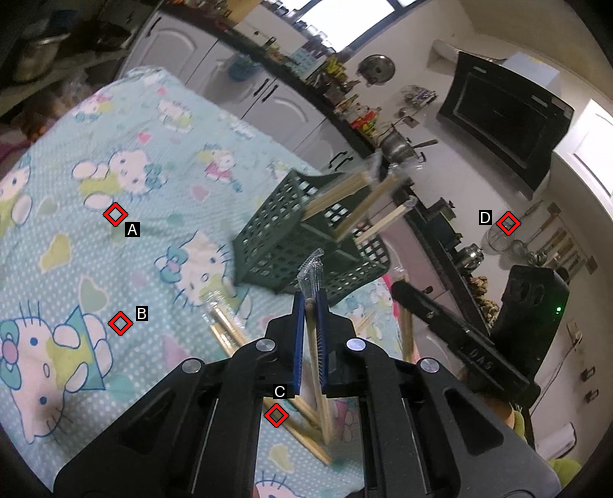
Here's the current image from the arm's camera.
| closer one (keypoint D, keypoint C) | Keypoint C |
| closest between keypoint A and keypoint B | Keypoint B |
